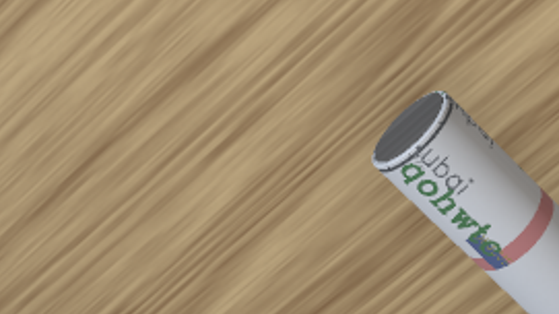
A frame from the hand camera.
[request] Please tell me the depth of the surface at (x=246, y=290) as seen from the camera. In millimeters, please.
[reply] 170
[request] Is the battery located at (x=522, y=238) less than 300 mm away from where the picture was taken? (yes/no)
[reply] Yes.
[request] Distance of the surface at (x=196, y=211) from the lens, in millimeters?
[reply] 165
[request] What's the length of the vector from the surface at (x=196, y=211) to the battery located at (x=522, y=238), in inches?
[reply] 1.9
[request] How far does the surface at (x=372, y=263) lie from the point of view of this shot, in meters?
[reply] 0.168
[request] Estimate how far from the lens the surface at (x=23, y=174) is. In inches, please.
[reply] 6.5
